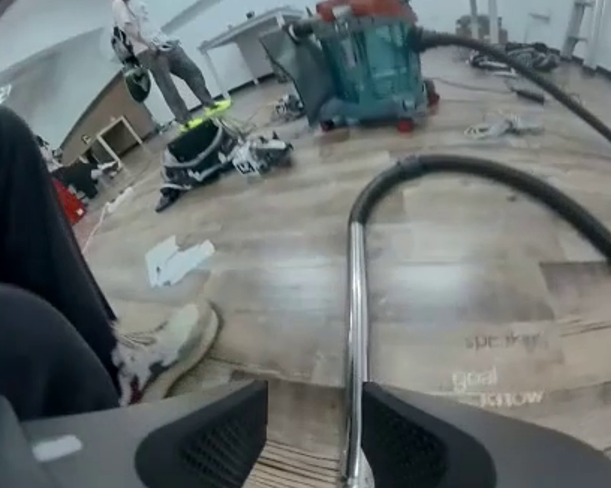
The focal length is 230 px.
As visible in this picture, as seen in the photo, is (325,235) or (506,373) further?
(325,235)

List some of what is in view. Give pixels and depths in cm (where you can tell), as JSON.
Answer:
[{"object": "black vacuum hose", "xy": [610, 241]}, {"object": "wooden floor", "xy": [512, 313], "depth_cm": 22.9}]

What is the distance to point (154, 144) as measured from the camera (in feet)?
8.695

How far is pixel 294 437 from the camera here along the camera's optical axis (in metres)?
0.226

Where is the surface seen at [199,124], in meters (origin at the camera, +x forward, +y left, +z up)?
(1.038, 0.516, 0.596)

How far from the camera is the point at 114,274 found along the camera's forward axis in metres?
0.690

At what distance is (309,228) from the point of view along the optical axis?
1.593 ft

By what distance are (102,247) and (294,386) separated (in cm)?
119.8

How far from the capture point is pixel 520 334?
0.682 feet

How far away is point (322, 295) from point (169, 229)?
0.617 m

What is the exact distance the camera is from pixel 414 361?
242 millimetres

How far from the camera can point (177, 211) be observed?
790mm

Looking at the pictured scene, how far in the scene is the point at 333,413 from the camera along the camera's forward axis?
23.4 cm

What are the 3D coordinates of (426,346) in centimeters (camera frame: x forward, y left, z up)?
(24.9, -15.4, -12.7)

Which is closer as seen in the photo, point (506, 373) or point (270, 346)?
point (506, 373)

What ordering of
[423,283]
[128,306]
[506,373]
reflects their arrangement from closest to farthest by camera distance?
[506,373] → [423,283] → [128,306]

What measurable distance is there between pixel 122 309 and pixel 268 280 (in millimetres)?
483

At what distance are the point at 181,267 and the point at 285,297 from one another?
0.332 metres
